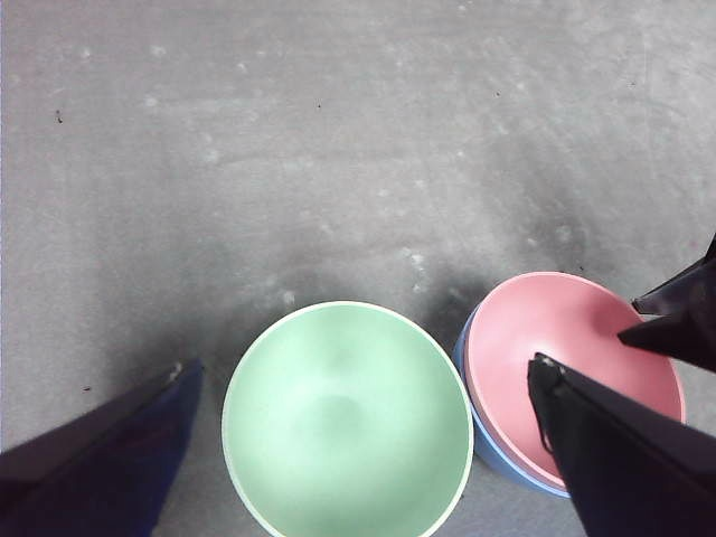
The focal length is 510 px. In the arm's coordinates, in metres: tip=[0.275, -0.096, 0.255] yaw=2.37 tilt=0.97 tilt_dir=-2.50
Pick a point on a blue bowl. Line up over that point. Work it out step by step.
Blue bowl: pixel (488, 450)
Going straight down, the gripper lands at: (289, 507)
Offset right in the image: about 0.126 m
Offset up in the image: about 0.037 m
Image right, in the arm's axes = (cos(yaw), sin(yaw)) = (cos(2.37), sin(2.37)) = (-0.717, 0.697)
Image up, in the arm's axes = (-sin(yaw), cos(yaw)) = (-0.697, -0.717)
Move = offset right * image right + offset up * image up = 0.126 * (-0.717, 0.697) + 0.037 * (-0.697, -0.717) = (-0.116, 0.061) m
Target = tip + move = (0.275, -0.096) + (-0.116, 0.061) = (0.159, -0.035) m
Length of the move = sqrt((-0.116)^2 + 0.061^2) = 0.131 m
Lined up to begin with (within 0.02 m)? 0.131 >= 0.02, so no
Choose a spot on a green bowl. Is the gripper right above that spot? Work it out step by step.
Green bowl: pixel (347, 424)
Going straight down, the gripper lands at: (289, 507)
Offset right in the image: about 0.040 m
Offset up in the image: about 0.062 m
Image right, in the arm's axes = (cos(yaw), sin(yaw)) = (cos(2.37), sin(2.37)) = (-0.717, 0.697)
Image up, in the arm's axes = (-sin(yaw), cos(yaw)) = (-0.697, -0.717)
Move = offset right * image right + offset up * image up = 0.040 * (-0.717, 0.697) + 0.062 * (-0.697, -0.717) = (-0.072, -0.017) m
Target = tip + move = (0.275, -0.096) + (-0.072, -0.017) = (0.203, -0.113) m
Length of the move = sqrt((-0.072)^2 + (-0.017)^2) = 0.074 m
Lined up (within 0.02 m)? 0.074 >= 0.02, so no
